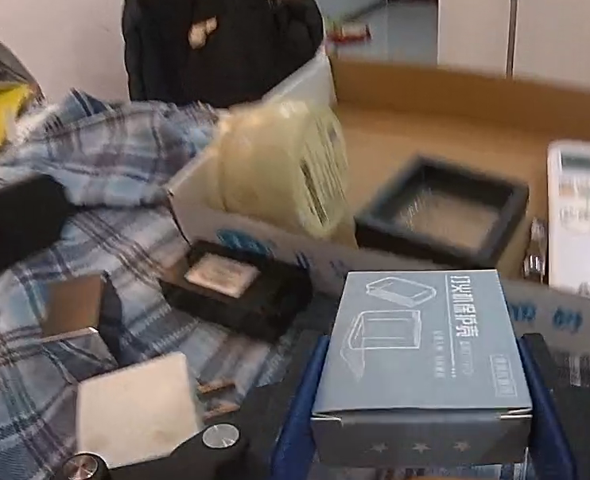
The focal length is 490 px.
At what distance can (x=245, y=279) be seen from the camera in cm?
21.8

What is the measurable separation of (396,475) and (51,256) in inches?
8.98

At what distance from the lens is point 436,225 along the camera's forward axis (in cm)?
24.8

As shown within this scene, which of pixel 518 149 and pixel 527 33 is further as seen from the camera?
pixel 527 33

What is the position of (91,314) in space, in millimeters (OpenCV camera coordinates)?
(-89, 32, 197)

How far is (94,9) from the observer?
1706 mm

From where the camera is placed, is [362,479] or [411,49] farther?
[411,49]

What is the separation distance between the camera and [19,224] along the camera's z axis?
10.7 centimetres

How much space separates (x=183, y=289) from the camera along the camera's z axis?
0.22 m

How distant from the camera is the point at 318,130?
222 mm

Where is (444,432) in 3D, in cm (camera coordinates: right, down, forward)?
(2.9, 4.0, 9.1)

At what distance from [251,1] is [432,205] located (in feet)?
4.12

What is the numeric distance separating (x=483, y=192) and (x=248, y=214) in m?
0.12

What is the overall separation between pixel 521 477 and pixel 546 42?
5.061 ft

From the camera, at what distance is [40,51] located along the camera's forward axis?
156.0 centimetres

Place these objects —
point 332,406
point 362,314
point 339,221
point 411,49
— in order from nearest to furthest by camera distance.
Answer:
point 332,406, point 362,314, point 339,221, point 411,49

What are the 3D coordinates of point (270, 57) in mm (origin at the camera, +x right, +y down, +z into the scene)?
(-89, -532, 1381)

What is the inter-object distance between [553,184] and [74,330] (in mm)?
246

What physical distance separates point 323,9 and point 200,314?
339.6cm

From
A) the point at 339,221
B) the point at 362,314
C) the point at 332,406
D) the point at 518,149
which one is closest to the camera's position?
the point at 332,406

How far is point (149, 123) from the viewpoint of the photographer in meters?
0.35

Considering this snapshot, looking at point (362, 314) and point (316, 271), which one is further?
point (316, 271)

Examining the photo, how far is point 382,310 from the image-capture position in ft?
0.42
